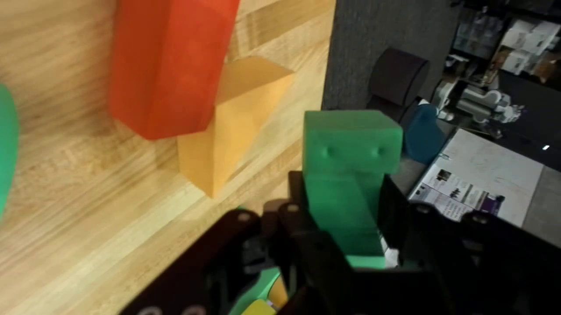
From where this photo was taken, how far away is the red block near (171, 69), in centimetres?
The camera sees the red block near (171, 69) at a depth of 14.0cm.
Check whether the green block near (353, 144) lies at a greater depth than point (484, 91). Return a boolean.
false
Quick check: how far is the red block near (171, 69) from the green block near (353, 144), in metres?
The Euclidean distance from the red block near (171, 69) to the green block near (353, 144) measures 0.085m.
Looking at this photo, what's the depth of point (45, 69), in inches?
Looking through the camera, point (45, 69) is about 5.4in away.
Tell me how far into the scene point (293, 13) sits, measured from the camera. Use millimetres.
Point (293, 13) sits 248mm from the camera.
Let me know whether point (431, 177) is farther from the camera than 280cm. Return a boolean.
true
